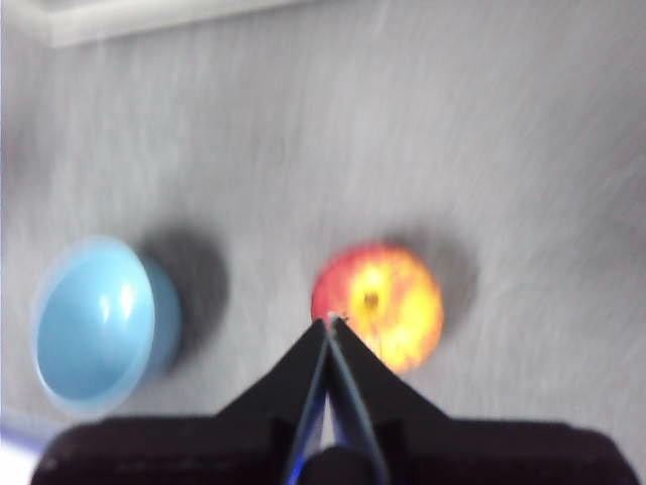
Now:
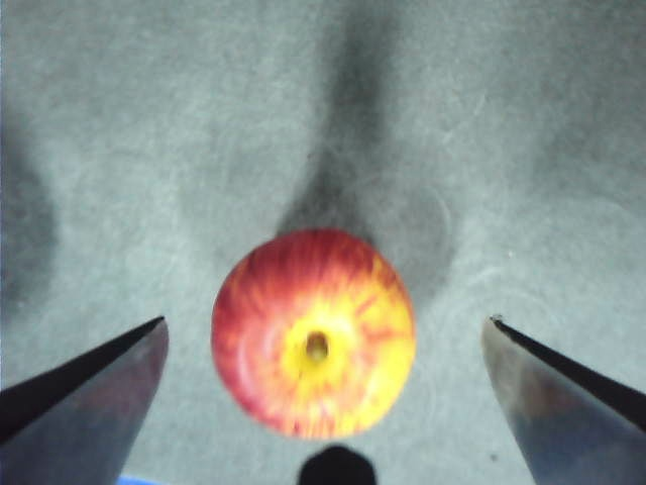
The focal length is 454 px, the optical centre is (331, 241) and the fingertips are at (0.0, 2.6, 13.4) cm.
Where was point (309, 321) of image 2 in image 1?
[363, 281]
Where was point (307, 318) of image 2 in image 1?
[362, 280]
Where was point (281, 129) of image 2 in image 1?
[360, 213]
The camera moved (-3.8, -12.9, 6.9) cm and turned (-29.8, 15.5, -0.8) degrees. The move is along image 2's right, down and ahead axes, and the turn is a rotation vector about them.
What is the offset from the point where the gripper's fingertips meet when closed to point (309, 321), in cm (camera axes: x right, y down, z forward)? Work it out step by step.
Match in image 1: (363, 281)
Lens distortion: small
Corrected for the turn = (363, 281) rotated by (29.8, -15.5, 0.8) degrees = (234, 28)
Disparity in y = 28 - 321 = -293 px
Pixels from centre = 28 - 241 = -213 px
Depth = (focal length * move down - pixels from centre * move ahead) / disparity = (454 * (-12.9) - (-213) * 6.9) / (-293) = (-5856.6 - (-1469.7)) / (-293) = -4386.9 / (-293) = 15.0 cm
Right of the camera = (x - centre x) * depth / focal length = (309 - 331) * 15.0 / 454 = -0.7 cm
Down from the camera = (y - centre y) * depth / focal length = (321 - 241) * 15.0 / 454 = 2.6 cm
From the fingertips = (right, down, depth) - fingertips = (-0.7, 2.6, 15.0) - (0.0, 2.6, 13.4) = (-0.7, 0.0, 1.6) cm
Would the fingertips close on that exact spot? maybe
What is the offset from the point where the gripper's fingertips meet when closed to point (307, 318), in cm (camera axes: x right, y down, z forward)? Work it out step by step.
Match in image 1: (362, 280)
Lens distortion: small
Corrected for the turn = (362, 280) rotated by (29.8, -15.5, 0.8) degrees = (233, 26)
Disparity in y = 26 - 318 = -292 px
Pixels from centre = 26 - 241 = -215 px
Depth = (focal length * move down - pixels from centre * move ahead) / disparity = (454 * (-12.9) - (-215) * 6.9) / (-292) = (-5856.6 - (-1483.5)) / (-292) = -4373.1 / (-292) = 15.0 cm
Right of the camera = (x - centre x) * depth / focal length = (307 - 331) * 15.0 / 454 = -0.8 cm
Down from the camera = (y - centre y) * depth / focal length = (318 - 241) * 15.0 / 454 = 2.5 cm
From the fingertips = (right, down, depth) - fingertips = (-0.8, 2.5, 15.0) - (0.0, 2.6, 13.4) = (-0.8, -0.1, 1.6) cm
Would the fingertips close on that exact spot? no
